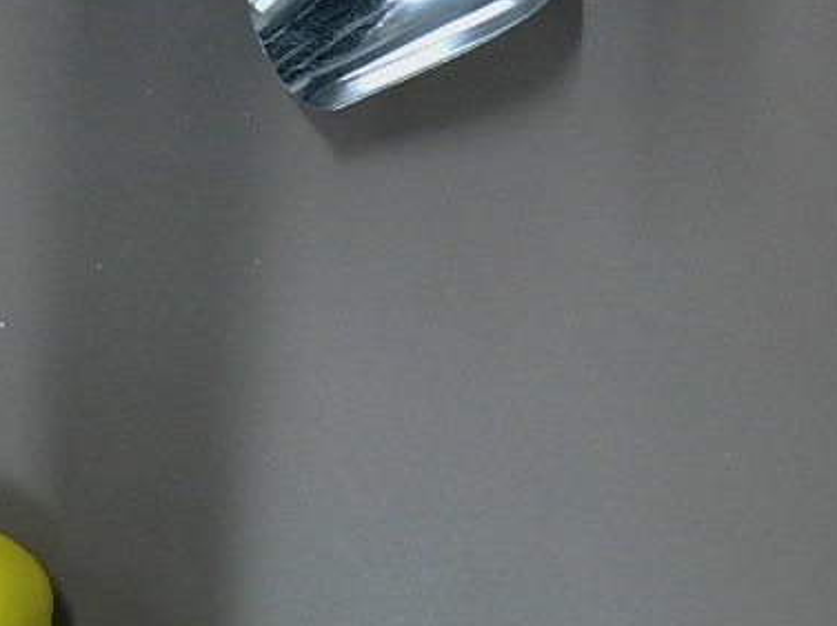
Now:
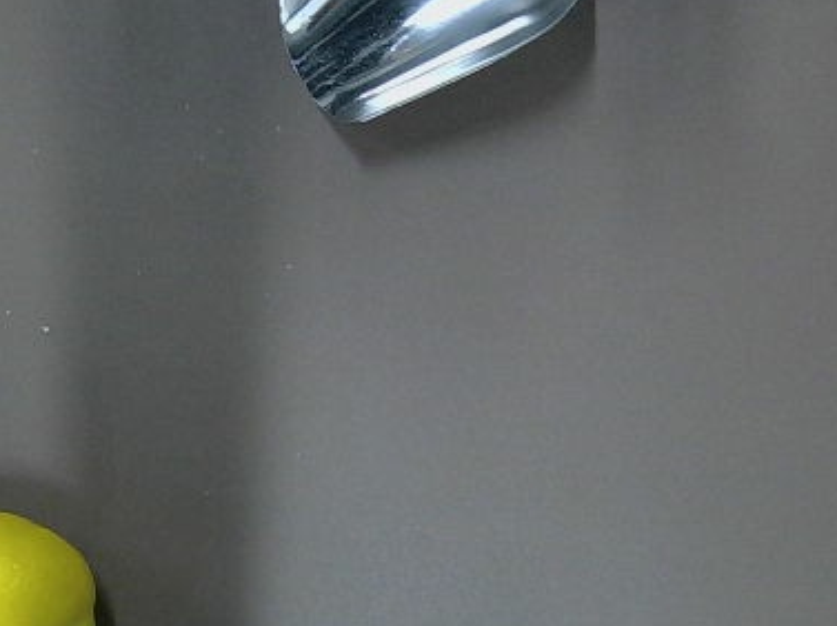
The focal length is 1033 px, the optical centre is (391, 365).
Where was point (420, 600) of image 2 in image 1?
[393, 610]
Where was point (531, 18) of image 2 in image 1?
[515, 0]
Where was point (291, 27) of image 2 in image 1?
[260, 6]
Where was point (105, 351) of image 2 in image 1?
[65, 348]
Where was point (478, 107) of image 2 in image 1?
[458, 94]
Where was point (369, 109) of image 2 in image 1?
[344, 96]
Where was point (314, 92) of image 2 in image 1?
[284, 76]
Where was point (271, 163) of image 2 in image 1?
[240, 151]
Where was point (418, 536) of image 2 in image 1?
[391, 543]
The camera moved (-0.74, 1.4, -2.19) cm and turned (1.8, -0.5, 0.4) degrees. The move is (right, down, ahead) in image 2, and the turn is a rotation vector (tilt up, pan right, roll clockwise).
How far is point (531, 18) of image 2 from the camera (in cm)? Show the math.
Same point in image 1: (515, 0)
Lens distortion: small
With the camera's turn undone = (515, 0) rotated by (-1.8, 0.5, -0.4) degrees = (520, 35)
Disparity in y = 35 - 18 = 17 px
Pixels from centre = 35 - 365 = -330 px
Depth = (focal length * move down - pixels from centre * move ahead) / disparity = (1033 * 1.4 - (-330) * (-2.19)) / 17 = (1446.2 - 722.7) / 17 = 723.5 / 17 = 42.6 cm
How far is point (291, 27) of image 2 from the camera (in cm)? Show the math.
Same point in image 1: (260, 6)
Lens distortion: small
With the camera's turn undone = (260, 6) rotated by (-1.8, 0.5, -0.4) degrees = (268, 43)
Disparity in x = 268 - 291 = -23 px
Pixels from centre = 268 - 391 = -123 px
Depth = (focal length * move right - pixels from centre * move ahead) / disparity = (1033 * (-0.74) - (-123) * (-2.19)) / (-23) = (-764.42 - 269.37) / (-23) = -1033.79 / (-23) = 44.9 cm
